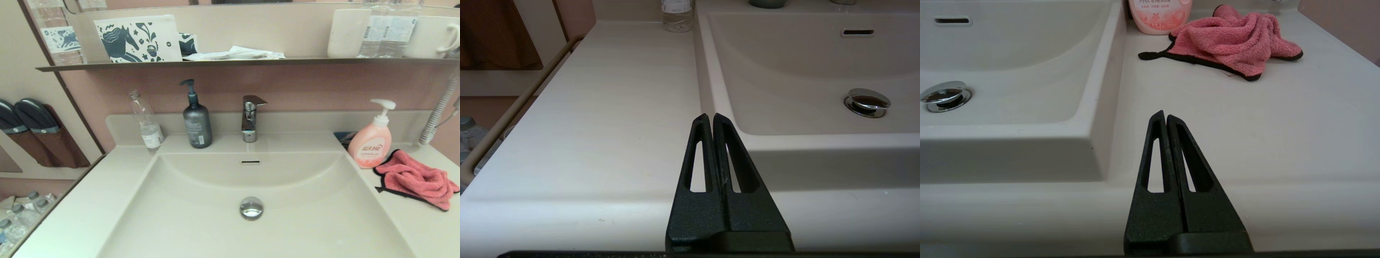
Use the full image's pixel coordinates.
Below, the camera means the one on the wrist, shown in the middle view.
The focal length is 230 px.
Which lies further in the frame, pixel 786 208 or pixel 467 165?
pixel 467 165

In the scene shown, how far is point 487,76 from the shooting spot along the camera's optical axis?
62.4cm

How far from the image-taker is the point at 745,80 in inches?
16.28

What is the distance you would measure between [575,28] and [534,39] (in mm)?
107

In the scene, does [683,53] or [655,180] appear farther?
[683,53]

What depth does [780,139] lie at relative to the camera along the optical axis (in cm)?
17.4

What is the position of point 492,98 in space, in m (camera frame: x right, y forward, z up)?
(-0.583, 0.678, 0.101)

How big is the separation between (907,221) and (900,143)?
7.1cm

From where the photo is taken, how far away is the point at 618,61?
0.397 meters

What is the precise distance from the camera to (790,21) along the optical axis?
42.6cm

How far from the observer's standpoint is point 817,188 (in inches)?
8.19

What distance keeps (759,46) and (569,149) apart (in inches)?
14.75

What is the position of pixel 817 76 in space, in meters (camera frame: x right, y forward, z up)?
(0.261, 0.468, 0.115)

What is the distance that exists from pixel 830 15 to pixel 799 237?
420 millimetres

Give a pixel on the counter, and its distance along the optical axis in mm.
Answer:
(610, 118), 289 mm

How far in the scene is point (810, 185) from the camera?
0.668ft

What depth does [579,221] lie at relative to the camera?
19.2 centimetres

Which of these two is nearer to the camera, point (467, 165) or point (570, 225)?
point (570, 225)
